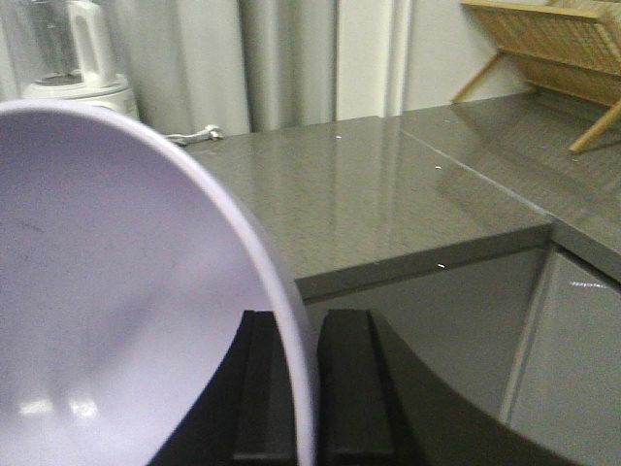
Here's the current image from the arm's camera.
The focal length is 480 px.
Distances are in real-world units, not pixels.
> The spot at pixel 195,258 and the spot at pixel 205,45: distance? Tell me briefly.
Estimated: 104.0 centimeters.
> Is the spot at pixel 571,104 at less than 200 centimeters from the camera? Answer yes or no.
yes
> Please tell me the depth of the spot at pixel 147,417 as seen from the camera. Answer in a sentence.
The camera is 15.8 centimeters from the spot at pixel 147,417.
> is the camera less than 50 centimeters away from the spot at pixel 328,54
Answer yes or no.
no
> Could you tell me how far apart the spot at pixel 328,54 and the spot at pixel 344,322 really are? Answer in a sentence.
That's roughly 114.6 centimeters.
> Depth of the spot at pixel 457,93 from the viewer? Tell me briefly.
133.2 centimeters, roughly.
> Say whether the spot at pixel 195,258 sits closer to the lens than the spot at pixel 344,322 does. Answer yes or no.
no
